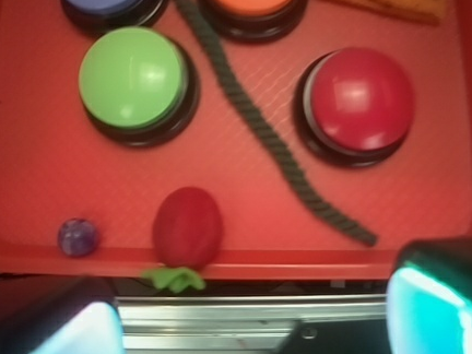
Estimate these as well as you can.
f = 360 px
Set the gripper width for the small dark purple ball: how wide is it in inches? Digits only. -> 1
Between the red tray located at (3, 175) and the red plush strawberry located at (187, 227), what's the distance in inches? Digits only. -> 6
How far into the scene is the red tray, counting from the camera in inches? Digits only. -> 10
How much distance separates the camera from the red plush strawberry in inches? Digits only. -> 9
